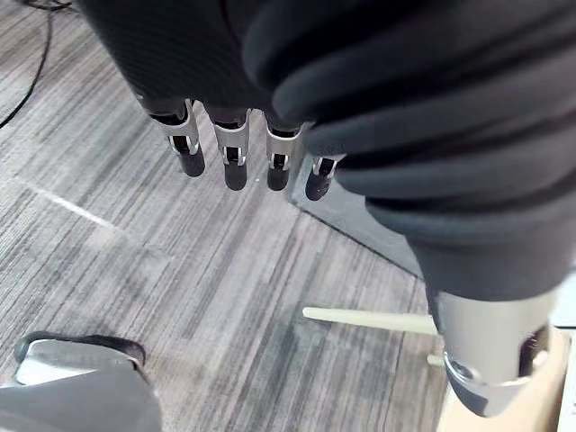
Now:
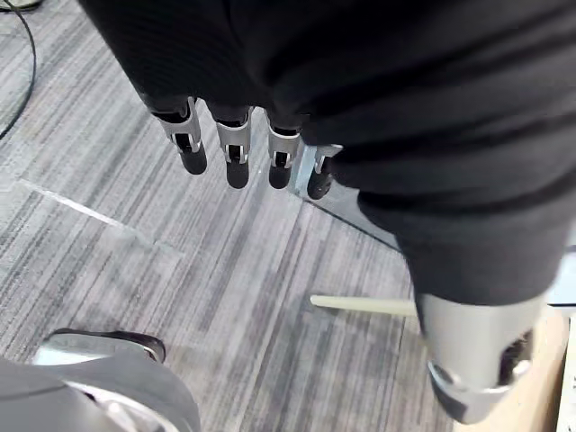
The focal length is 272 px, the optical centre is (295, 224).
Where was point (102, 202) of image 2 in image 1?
[94, 202]
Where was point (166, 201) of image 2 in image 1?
[158, 203]
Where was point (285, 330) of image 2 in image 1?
[274, 342]
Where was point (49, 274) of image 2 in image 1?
[33, 272]
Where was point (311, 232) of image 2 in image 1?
[307, 243]
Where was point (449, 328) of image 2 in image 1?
moved
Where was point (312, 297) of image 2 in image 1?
[305, 309]
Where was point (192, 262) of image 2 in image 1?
[180, 266]
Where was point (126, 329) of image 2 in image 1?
[106, 333]
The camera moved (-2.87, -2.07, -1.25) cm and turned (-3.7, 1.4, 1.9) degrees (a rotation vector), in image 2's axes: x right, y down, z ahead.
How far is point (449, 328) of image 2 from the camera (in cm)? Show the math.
Match in image 1: it moved, so can't triangulate
Depth ≈ 7.9 cm
